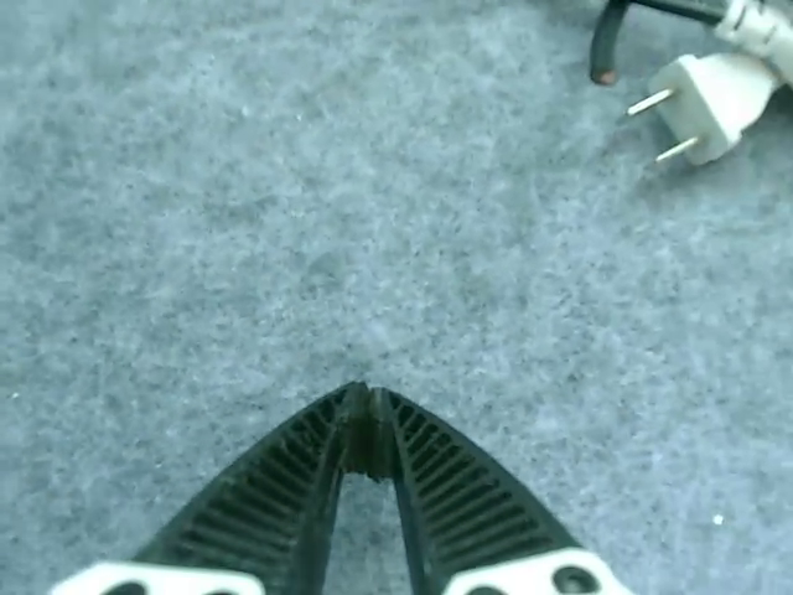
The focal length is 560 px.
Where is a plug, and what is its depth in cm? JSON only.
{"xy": [709, 98], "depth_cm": 12.6}
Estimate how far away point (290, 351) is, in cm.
13.0
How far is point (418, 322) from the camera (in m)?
0.131
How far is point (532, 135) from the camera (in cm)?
13.6
